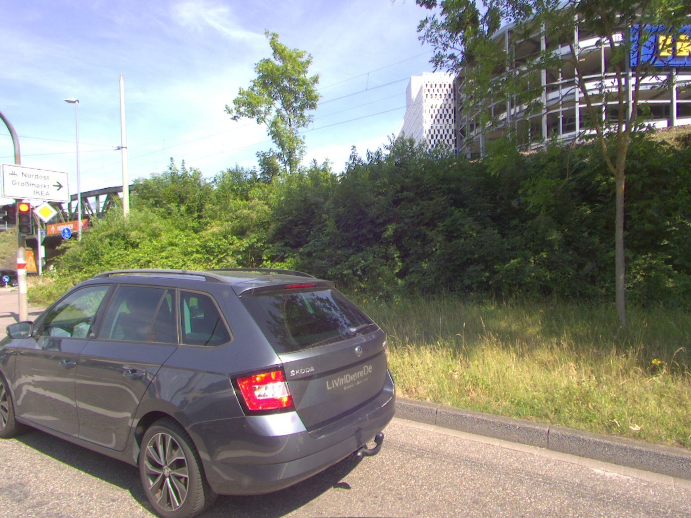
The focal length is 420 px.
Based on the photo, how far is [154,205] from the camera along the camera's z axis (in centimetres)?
2682

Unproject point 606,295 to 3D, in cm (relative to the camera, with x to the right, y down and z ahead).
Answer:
(563, 75, 900)

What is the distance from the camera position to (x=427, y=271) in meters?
10.3

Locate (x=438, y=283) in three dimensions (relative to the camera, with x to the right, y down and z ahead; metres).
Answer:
(2.23, 0.58, 10.14)

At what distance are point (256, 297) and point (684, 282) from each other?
917 cm

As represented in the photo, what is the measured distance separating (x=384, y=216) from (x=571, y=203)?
4912 millimetres

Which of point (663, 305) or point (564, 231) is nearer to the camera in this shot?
point (663, 305)

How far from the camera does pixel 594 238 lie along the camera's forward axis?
10695 millimetres

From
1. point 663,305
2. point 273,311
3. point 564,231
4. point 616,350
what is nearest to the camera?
point 273,311

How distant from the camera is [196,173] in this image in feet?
75.2

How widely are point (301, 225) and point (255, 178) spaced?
8.62 metres

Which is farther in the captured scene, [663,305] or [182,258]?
[182,258]

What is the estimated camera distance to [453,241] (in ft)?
37.2

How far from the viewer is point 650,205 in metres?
10.3

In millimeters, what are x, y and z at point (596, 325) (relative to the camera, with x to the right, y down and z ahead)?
(4595, 1174, 7639)

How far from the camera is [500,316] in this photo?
8.56 m

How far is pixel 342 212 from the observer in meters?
12.2

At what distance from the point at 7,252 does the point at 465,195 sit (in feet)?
183

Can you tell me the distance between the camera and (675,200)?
1059 centimetres

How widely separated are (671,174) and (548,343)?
26.4 ft

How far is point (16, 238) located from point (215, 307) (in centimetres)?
6223

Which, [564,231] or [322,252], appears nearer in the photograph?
[564,231]

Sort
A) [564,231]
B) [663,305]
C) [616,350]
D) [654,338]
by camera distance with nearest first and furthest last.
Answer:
[616,350]
[654,338]
[663,305]
[564,231]
